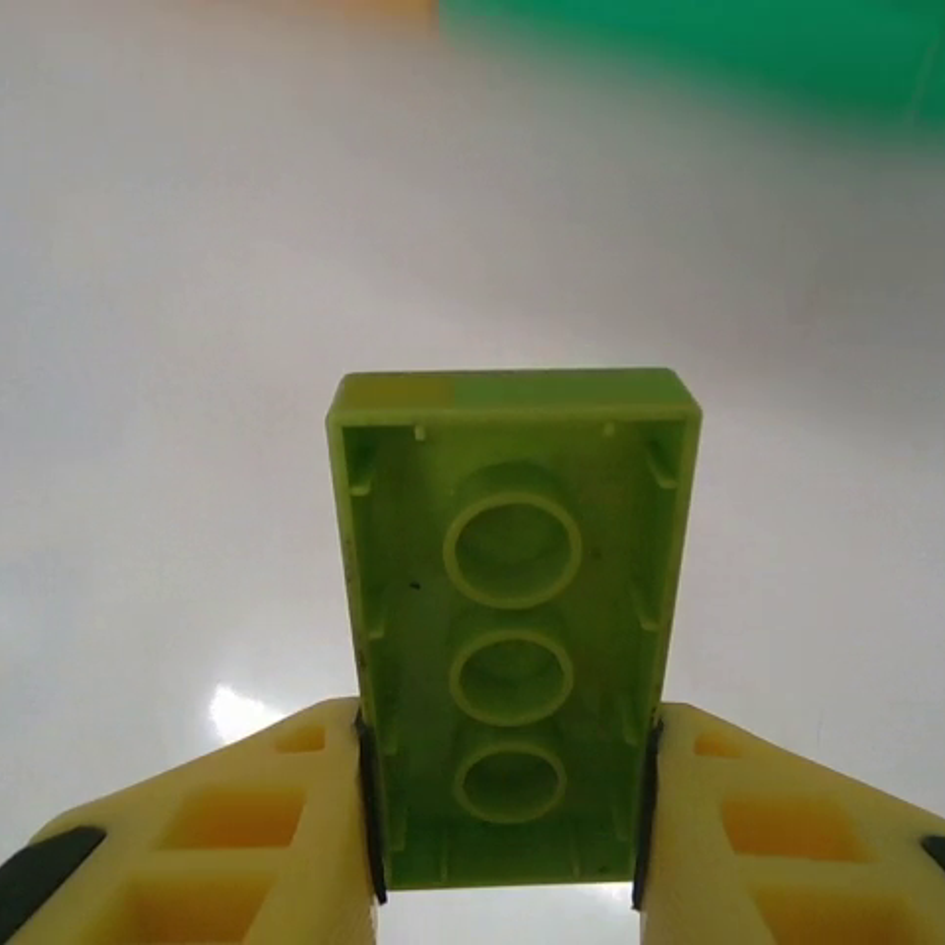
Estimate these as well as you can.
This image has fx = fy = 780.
Q: If the robot picked up the blurred green bin at pixel column 760, row 50 and carried it to the lime brick at pixel column 510, row 589, would that object end up farther from the camera or closer to it than where it started?
A: Closer
Q: Is the lime brick at pixel column 510, row 589 too wide to fit between gripper fingers opened all the way to 1.9 centimetres? True or false?
A: True
Q: I'm trying to figure out the layout here. Is the lime brick at pixel column 510, row 589 on the left or the right of the blurred green bin at pixel column 760, row 50 in the photo?
A: Left
Q: Please state whether the blurred green bin at pixel column 760, row 50 is down or up from the lime brick at pixel column 510, row 589 in the image frame.
A: Up
